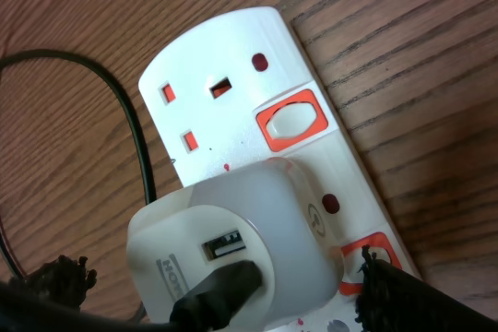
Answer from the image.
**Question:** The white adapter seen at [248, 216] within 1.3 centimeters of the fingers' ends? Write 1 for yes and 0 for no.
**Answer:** 0

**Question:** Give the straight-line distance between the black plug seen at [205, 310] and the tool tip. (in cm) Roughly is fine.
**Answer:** The gap is 3 centimeters.

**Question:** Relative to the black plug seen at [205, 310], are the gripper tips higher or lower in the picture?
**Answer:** The gripper tips are higher in the picture.

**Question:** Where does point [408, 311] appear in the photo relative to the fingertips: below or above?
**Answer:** In the photo, point [408, 311] is below the fingertips.

